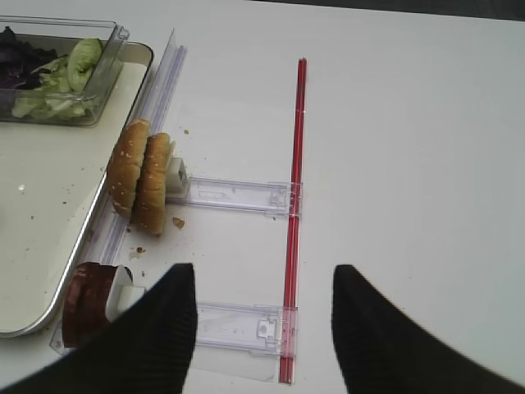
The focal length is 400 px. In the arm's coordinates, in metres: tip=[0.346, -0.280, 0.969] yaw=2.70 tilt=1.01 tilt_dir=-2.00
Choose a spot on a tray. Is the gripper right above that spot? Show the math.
Tray: at (52, 164)
Where the gripper would land: (265, 392)
Error right in the image ≈ -0.217 m
Error up in the image ≈ 0.208 m
Image right, in the arm's axes = (cos(yaw), sin(yaw)) = (cos(2.70), sin(2.70)) = (-0.904, 0.427)
Image up, in the arm's axes = (-sin(yaw), cos(yaw)) = (-0.427, -0.904)
Move = error right × image right + error up × image up = -0.217 × (-0.904, 0.427) + 0.208 × (-0.427, -0.904) = (0.107, -0.281) m
Target = tip + move = (0.346, -0.280) + (0.107, -0.281) = (0.453, -0.561) m
Length of the move = √(0.107² + (-0.281)²) = 0.301 m
Lined up (within 0.02 m)? 0.301 ≥ 0.02, so no
